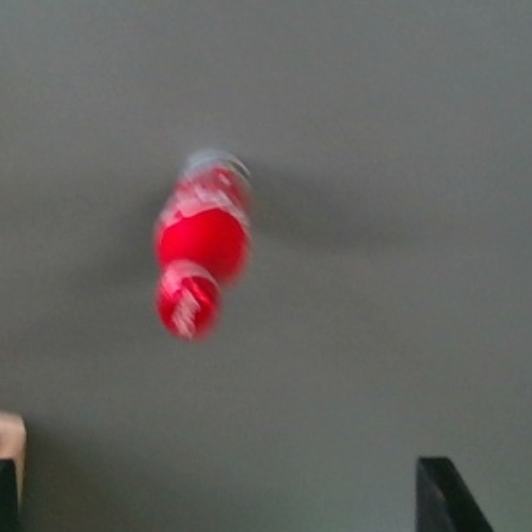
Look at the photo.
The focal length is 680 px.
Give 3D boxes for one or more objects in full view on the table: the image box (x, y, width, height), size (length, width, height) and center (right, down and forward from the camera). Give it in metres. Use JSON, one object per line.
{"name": "red bottle", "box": [155, 153, 96, 188], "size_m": [0.050, 0.045, 0.161], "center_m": [-0.035, -0.024, 0.393]}

